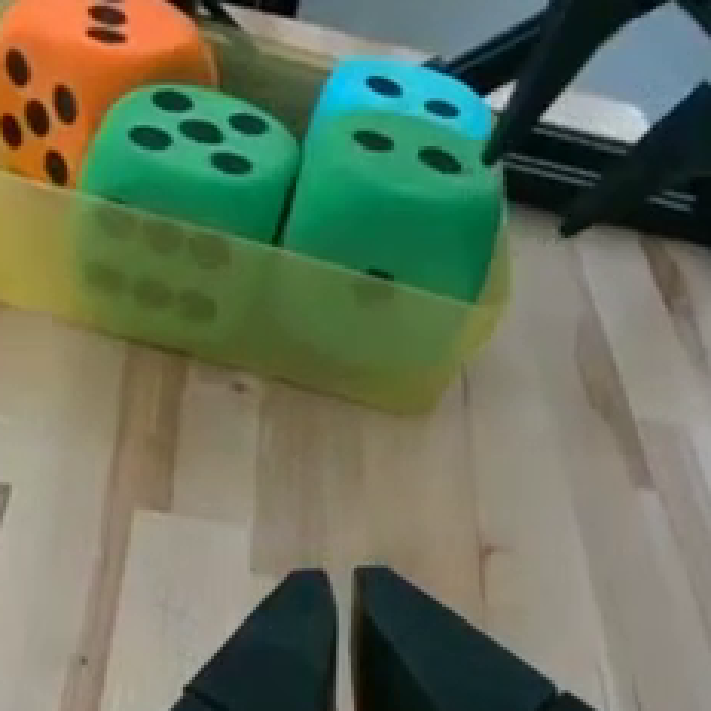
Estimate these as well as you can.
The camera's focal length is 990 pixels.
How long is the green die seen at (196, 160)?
About 10.4 centimeters.
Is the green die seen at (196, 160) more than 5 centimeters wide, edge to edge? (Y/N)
Y.
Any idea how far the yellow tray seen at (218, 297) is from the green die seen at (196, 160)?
About 5.4 centimeters.
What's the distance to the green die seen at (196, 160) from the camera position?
About 37.6 centimeters.
